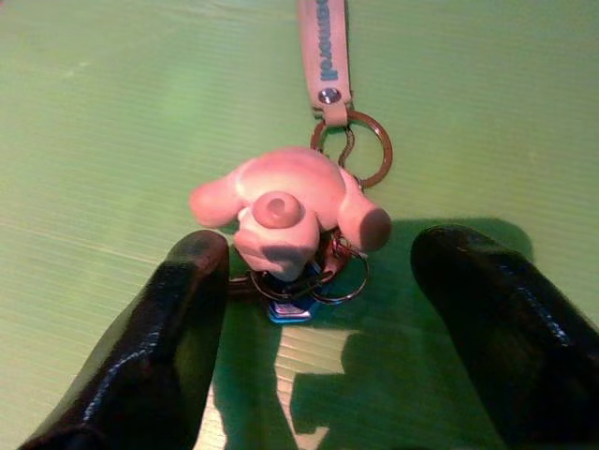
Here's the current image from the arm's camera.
I'd like to know which is nearer the camera: the spot at <421, 255> or the spot at <234, 120>. Use a full sentence.
=> When the spot at <421, 255> and the spot at <234, 120> are compared by distance to the camera, the closer is the spot at <421, 255>.
Tell me the distance between the camera and the pink figure charm at <285, 209>. Use cm. Use a full sentence.
=> The camera sees the pink figure charm at <285, 209> at a depth of 9.2 cm.
distance from camera to the spot at <485, 314> (cm)? Use a full sentence.
=> Measured from the camera, the spot at <485, 314> is 7.4 cm away.
